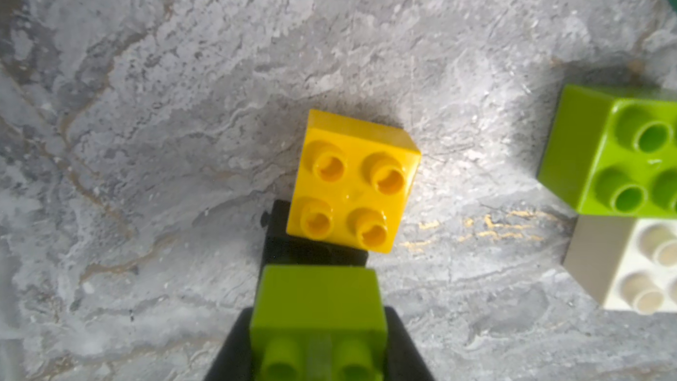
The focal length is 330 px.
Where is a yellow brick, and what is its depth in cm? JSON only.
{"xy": [353, 180], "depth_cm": 8.6}
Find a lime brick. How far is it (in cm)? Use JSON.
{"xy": [319, 312], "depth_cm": 7.6}
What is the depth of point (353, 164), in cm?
8.5
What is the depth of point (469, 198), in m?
0.114
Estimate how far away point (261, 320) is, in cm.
7.4
